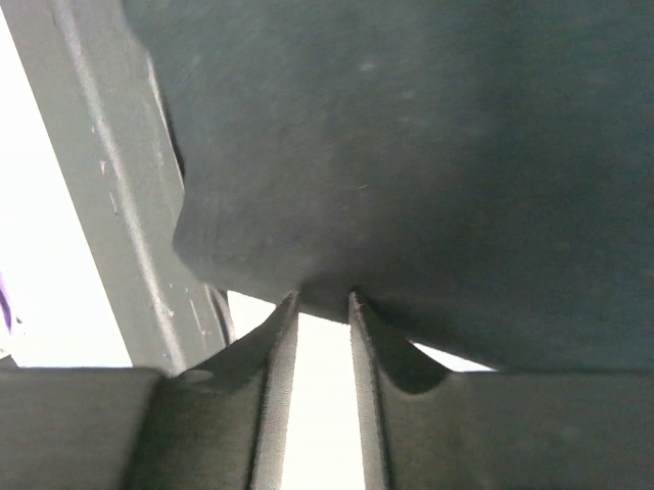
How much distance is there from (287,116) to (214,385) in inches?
4.57

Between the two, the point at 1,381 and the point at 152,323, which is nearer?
the point at 1,381

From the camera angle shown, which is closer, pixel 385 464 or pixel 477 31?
pixel 385 464

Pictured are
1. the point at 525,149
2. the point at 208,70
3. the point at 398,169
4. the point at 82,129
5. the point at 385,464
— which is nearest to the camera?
the point at 385,464

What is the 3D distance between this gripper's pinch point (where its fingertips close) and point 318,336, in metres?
0.031

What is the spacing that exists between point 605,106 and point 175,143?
166 mm

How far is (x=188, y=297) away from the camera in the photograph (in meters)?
0.224

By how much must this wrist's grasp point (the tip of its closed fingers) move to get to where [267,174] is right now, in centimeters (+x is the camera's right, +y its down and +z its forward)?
(-2.4, -5.1, 2.0)

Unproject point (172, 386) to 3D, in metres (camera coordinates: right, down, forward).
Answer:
(-0.016, 0.014, 0.040)

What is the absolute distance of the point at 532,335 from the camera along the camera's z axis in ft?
0.415

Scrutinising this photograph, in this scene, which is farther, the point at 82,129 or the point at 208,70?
the point at 82,129

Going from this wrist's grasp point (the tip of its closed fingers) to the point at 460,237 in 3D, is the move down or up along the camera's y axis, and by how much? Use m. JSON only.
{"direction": "up", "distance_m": 0.023}

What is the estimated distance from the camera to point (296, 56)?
0.143 metres

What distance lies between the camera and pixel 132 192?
219 millimetres

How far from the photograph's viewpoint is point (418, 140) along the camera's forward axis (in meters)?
0.127

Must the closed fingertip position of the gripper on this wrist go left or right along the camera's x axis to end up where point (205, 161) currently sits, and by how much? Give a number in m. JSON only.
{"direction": "left", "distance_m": 0.055}

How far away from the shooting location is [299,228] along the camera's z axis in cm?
16.3

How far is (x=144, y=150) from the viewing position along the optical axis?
0.653 feet

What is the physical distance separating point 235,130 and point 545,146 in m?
0.120

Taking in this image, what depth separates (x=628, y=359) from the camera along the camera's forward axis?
0.110 metres

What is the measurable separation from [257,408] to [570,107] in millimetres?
104

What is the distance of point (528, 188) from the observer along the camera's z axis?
0.116 meters

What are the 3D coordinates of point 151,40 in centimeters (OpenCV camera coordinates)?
(-7.6, -9.1, 17.2)

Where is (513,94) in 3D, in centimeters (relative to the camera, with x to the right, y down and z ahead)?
(5.0, -4.2, 10.7)

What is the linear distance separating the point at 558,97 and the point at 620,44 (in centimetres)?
1.6

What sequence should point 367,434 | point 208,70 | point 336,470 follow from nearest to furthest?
point 367,434 → point 208,70 → point 336,470

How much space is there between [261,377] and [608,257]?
0.322 ft
